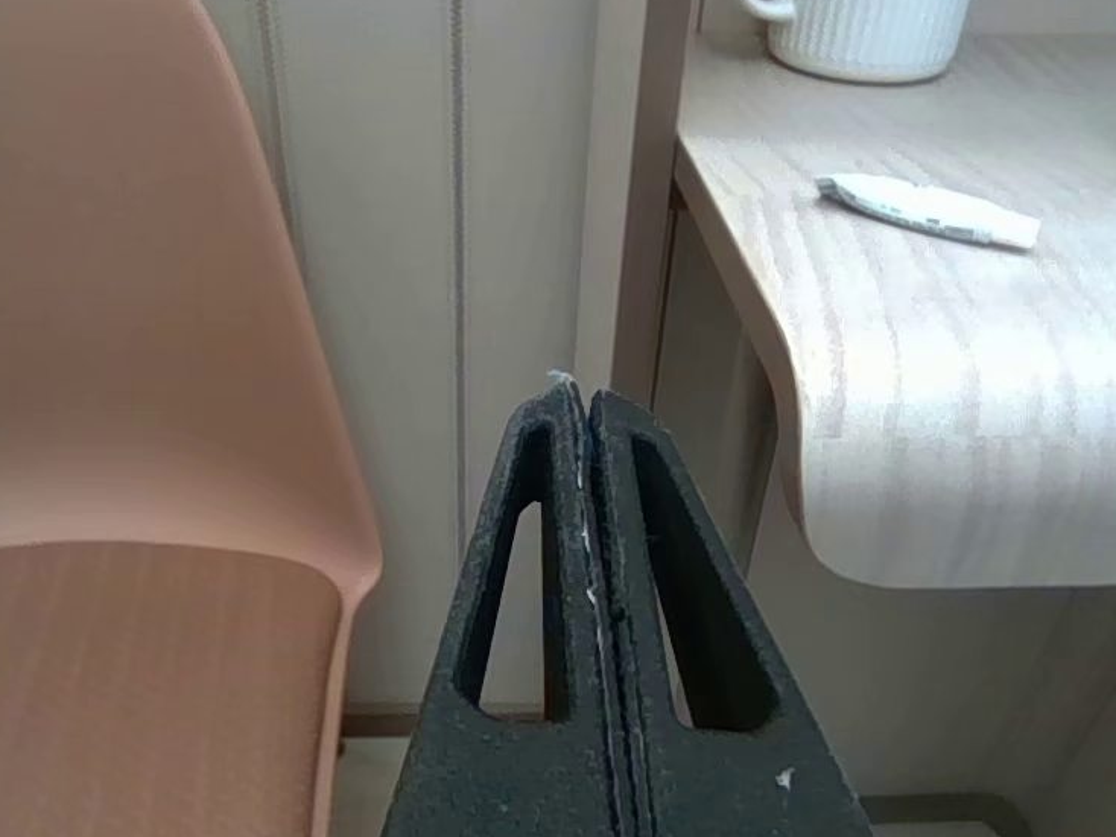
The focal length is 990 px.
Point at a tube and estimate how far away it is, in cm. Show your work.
Pixel: (925, 212)
Edges: (815, 181), (1038, 237)
Apparent size = √((1038 − 815)² + (237 − 181)²) = 230 px
Real size ≈ 7.5 cm
Depth = focal length × real size ÷ apparent size = 990 × 7.5 ÷ 230 = 32.3 cm
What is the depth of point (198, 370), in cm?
61.1
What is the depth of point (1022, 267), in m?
0.320
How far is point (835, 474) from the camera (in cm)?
27.8
